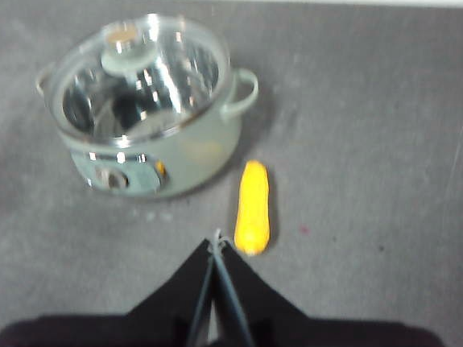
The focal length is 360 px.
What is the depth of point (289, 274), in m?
0.42
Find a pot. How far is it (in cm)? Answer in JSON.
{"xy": [146, 109], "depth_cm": 58.3}
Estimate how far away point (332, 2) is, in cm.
71.7
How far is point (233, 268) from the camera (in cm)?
10.5
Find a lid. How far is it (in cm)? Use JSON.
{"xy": [159, 79], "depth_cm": 55.3}
